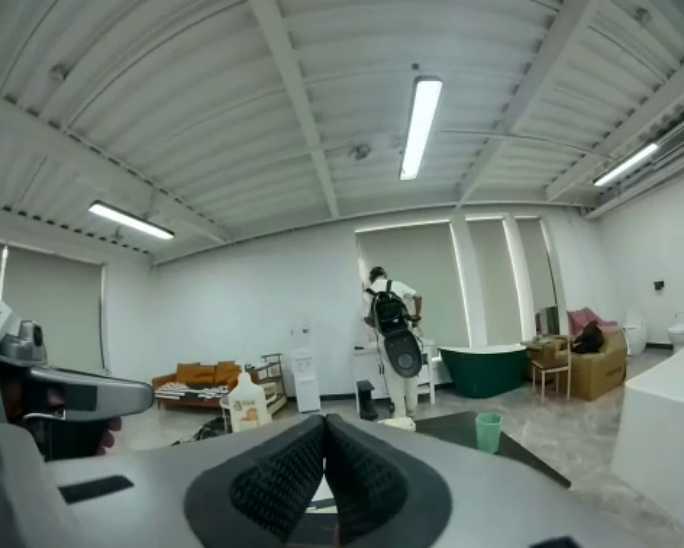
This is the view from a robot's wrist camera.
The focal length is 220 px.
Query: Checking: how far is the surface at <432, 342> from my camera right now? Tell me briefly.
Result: 2.81m.
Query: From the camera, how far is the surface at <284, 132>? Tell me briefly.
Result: Somewhere near 2.10m.
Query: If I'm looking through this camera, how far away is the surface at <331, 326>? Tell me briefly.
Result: About 3.50m from the camera.
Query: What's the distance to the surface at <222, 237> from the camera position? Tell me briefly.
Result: It's roughly 3.69m from the lens.
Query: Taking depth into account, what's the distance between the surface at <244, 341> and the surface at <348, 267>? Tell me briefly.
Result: I'd say 2.24m.
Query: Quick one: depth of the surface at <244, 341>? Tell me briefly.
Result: Estimated at 3.53m.
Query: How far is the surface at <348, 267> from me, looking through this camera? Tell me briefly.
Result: Depth: 3.71m.
